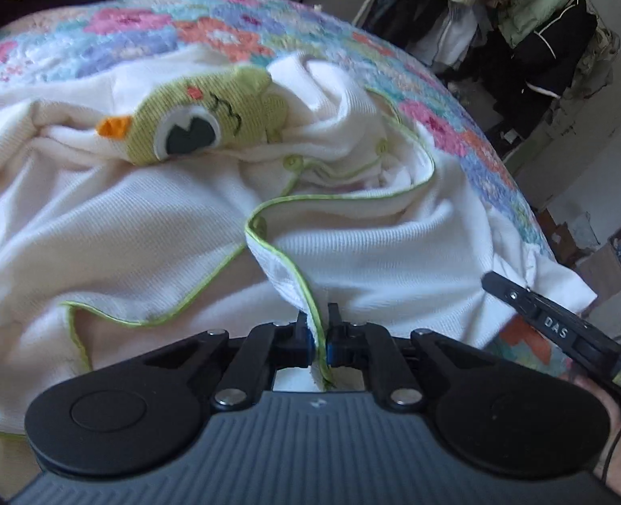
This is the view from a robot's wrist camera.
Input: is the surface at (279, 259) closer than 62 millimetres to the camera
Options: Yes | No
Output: No
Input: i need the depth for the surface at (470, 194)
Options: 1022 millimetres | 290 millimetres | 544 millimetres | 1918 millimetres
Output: 290 millimetres
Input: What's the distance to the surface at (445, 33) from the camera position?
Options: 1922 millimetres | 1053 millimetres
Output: 1053 millimetres
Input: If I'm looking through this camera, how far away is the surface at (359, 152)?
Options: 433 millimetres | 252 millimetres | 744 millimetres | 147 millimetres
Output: 252 millimetres
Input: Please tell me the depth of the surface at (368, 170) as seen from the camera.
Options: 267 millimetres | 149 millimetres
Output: 267 millimetres
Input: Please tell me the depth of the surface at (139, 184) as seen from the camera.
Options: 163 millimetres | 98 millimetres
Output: 163 millimetres
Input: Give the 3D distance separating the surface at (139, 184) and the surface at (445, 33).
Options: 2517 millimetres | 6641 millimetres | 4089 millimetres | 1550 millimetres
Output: 1550 millimetres
